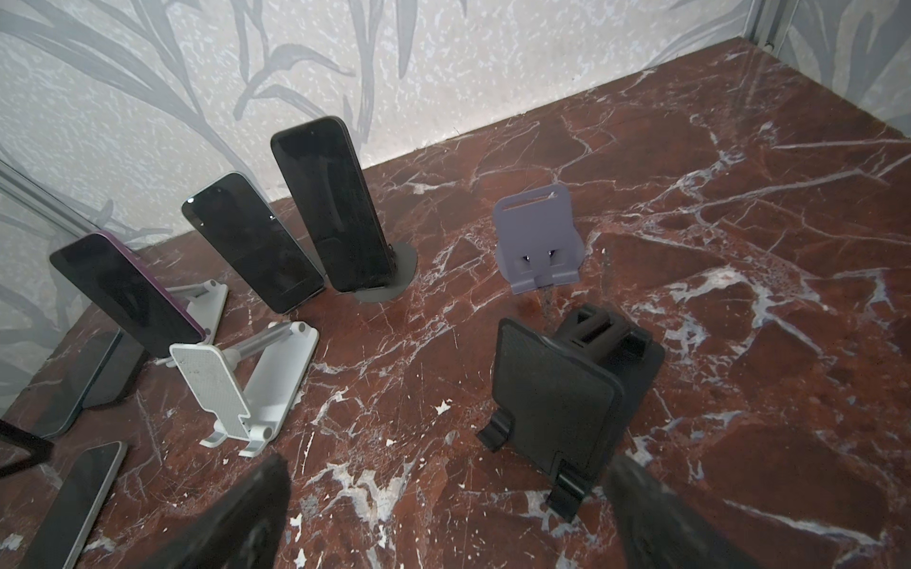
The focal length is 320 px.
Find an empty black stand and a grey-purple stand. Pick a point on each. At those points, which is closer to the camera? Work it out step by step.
Empty black stand: at (556, 394), depth ≈ 16.8 cm
Grey-purple stand: at (537, 240), depth ≈ 26.2 cm
Depths: 16.8 < 26.2
Closer to the camera: empty black stand
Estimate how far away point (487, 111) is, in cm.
51.1
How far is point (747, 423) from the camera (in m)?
0.194
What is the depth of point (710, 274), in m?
0.251
